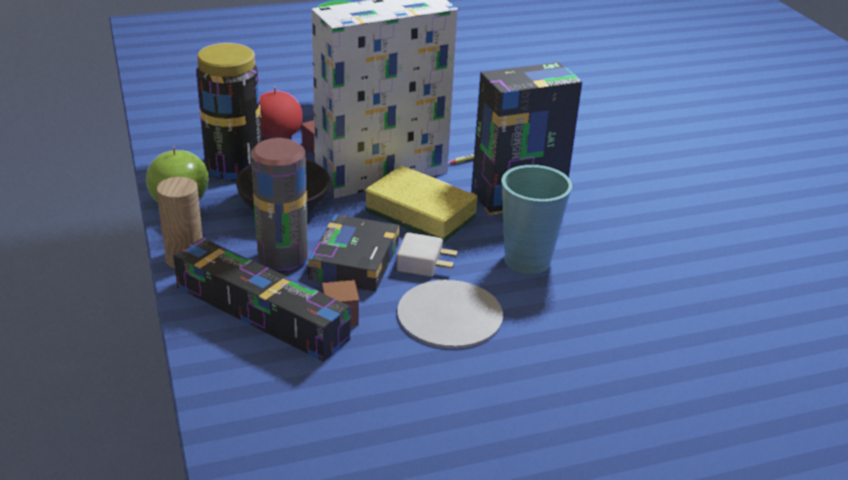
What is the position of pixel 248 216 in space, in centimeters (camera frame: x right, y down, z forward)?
(-19.9, -2.7, 111.8)

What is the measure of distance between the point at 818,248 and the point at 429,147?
459 millimetres

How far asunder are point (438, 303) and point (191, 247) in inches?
9.99

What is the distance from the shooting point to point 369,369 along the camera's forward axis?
0.911 m

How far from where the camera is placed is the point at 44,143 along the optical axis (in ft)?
8.832

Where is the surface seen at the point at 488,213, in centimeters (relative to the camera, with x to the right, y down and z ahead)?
(7.5, -3.1, 114.2)

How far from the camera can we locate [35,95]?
2930 millimetres

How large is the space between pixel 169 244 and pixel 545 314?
15.36 inches

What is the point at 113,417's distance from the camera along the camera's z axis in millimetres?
1842

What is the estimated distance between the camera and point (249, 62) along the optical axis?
1112 millimetres

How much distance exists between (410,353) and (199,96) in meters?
0.416

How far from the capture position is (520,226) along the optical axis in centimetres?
101.0

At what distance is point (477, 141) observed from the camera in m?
1.137

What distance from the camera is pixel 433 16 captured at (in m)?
1.090

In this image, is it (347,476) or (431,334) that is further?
(431,334)

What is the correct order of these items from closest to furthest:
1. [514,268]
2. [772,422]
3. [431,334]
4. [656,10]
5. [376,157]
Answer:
1. [772,422]
2. [431,334]
3. [514,268]
4. [376,157]
5. [656,10]

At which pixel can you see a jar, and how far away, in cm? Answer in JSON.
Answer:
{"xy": [228, 108], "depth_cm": 112.1}

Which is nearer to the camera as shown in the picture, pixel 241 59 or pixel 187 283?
pixel 187 283
